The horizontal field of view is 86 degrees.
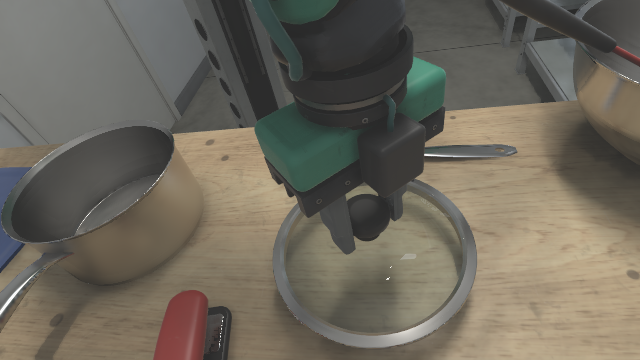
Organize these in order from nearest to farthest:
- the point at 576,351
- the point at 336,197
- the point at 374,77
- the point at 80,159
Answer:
1. the point at 374,77
2. the point at 336,197
3. the point at 576,351
4. the point at 80,159

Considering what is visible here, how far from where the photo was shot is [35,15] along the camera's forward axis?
140.6 centimetres

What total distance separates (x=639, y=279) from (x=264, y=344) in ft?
1.04

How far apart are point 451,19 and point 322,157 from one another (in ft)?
9.51

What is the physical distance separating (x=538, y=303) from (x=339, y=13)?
11.10 inches

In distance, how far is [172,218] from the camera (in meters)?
0.36

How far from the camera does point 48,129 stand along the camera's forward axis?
1.44 meters

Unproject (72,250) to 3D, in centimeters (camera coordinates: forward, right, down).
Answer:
(31.8, -22.8, 6.5)

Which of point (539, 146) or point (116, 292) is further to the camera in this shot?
point (539, 146)

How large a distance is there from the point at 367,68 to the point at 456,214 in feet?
0.65

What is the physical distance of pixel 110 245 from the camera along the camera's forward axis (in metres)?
0.33

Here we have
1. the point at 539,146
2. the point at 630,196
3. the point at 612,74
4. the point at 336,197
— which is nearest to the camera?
the point at 336,197

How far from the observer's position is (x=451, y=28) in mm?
2521

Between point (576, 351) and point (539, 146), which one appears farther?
point (539, 146)

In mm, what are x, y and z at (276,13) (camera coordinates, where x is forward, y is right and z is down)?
(141, -18, -68)

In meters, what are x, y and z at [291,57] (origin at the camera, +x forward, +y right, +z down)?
(0.140, -0.012, -0.050)

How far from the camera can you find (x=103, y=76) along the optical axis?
1.73 m

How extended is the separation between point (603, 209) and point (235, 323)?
36.4 cm

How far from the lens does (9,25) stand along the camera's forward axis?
130.6 cm

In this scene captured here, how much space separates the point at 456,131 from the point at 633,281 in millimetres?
231

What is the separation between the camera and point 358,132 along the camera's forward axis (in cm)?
18.4

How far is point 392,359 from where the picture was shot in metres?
0.27
